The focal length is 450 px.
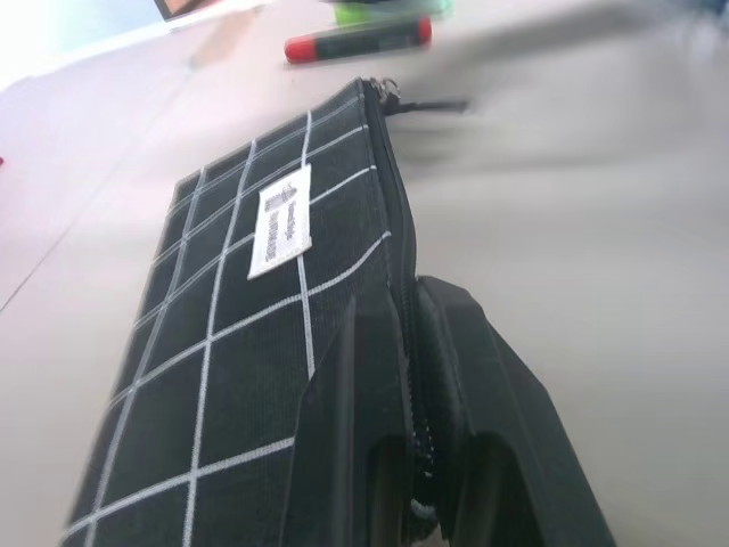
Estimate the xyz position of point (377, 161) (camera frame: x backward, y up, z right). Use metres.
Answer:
(-0.159, 0.041, 0.005)

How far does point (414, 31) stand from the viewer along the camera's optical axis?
323 millimetres

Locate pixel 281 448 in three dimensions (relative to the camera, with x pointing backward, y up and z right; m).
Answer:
(-0.113, -0.044, -0.021)

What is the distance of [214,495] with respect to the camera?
11.7 cm

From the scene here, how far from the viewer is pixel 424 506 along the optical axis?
6.6 cm

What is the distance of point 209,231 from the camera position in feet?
0.686

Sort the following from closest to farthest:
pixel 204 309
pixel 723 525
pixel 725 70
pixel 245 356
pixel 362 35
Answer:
1. pixel 723 525
2. pixel 245 356
3. pixel 204 309
4. pixel 725 70
5. pixel 362 35

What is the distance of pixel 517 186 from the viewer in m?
0.196

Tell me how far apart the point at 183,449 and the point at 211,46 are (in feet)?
1.726

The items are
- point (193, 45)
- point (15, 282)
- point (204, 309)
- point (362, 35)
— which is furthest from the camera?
point (193, 45)

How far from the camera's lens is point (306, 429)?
6.1 cm

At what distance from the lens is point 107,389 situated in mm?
183

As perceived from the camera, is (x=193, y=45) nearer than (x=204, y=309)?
No

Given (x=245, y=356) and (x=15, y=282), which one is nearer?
(x=245, y=356)

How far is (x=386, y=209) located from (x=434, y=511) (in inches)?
3.42

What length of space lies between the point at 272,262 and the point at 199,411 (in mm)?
55

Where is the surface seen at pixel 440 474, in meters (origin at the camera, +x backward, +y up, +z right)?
(-0.064, -0.028, 0.011)

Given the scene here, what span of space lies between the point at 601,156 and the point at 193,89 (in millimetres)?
391

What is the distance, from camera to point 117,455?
0.488 ft

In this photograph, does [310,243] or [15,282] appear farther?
[15,282]

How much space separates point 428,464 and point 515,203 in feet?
0.480

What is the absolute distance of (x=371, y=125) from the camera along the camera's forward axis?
18.3 cm

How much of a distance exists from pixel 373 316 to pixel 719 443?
9.7 centimetres
